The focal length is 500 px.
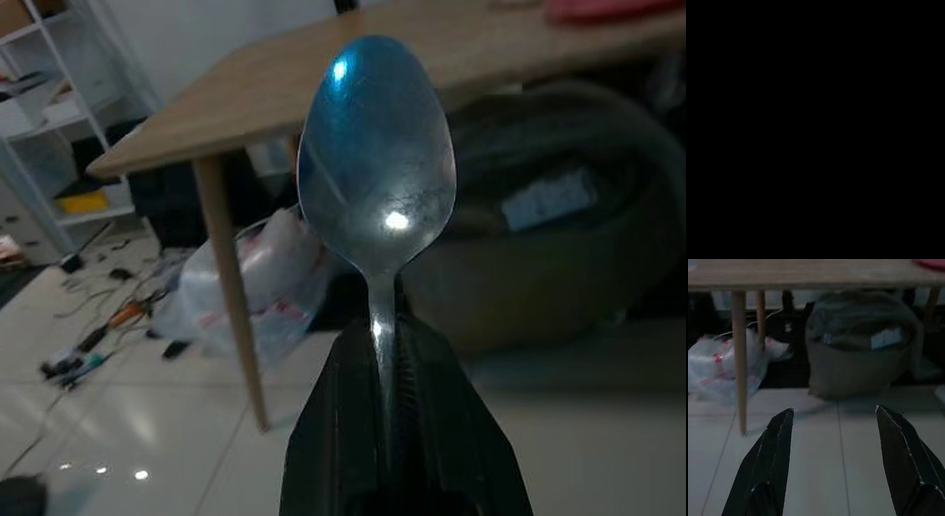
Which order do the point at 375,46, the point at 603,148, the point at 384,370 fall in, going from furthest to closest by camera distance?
1. the point at 603,148
2. the point at 375,46
3. the point at 384,370

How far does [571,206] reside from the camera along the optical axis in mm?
774

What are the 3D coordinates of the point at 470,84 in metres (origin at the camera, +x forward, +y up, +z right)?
(0.500, 0.171, 0.125)

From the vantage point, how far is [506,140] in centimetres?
89.7

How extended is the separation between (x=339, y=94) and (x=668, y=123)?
0.950m

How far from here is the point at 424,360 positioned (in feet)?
0.269

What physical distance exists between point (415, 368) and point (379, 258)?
0.133ft

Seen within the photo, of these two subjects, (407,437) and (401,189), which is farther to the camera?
(401,189)

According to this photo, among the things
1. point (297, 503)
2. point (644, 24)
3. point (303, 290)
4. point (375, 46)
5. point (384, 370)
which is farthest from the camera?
point (303, 290)

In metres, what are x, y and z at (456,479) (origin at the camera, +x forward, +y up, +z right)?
(0.065, -0.028, 0.015)

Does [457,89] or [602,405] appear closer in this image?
[457,89]

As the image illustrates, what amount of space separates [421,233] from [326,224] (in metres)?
0.023

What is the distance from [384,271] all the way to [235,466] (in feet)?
3.255

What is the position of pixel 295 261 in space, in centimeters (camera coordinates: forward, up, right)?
(124.2, -0.9, -11.7)

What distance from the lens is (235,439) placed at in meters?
1.048

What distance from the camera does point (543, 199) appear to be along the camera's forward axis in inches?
30.61

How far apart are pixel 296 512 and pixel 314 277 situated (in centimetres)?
122.4

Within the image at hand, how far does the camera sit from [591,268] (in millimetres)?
822

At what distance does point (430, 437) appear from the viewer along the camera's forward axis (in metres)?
0.069

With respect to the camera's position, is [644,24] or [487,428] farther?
[644,24]

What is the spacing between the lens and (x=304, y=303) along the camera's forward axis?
1.255m

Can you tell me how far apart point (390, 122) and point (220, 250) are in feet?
2.540

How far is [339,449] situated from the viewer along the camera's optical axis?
6.8cm
